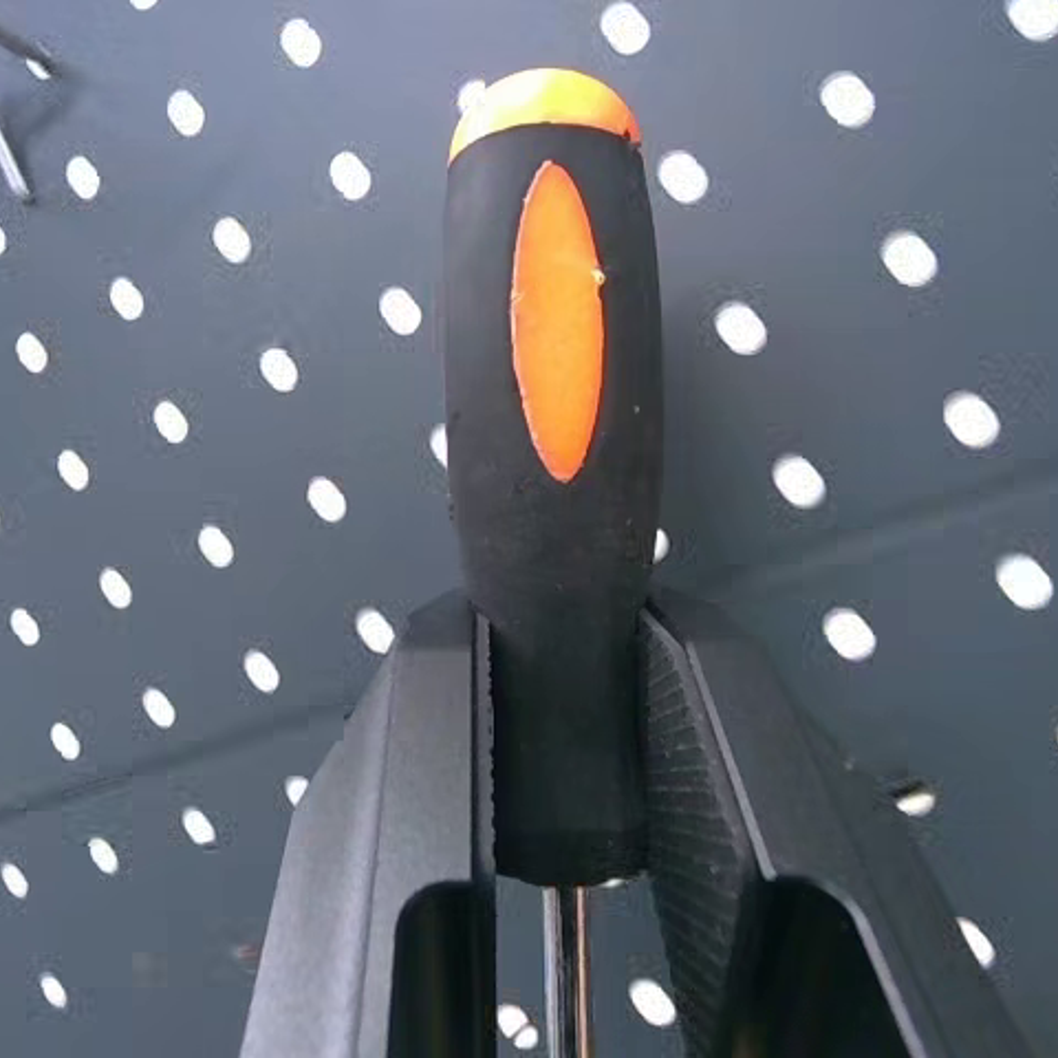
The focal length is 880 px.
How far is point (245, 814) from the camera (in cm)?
15.4
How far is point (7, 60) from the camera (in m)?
0.16
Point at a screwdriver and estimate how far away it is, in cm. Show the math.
Location: (549, 417)
Endpoints: (465, 565), (652, 560)
Apparent size = √((652 − 465)² + (565 − 560)²) = 187 px
True size ≈ 1.8 cm
Distance = focal length × true size / apparent size = 880 × 1.8 / 187 = 8.5 cm
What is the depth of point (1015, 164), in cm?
11.9
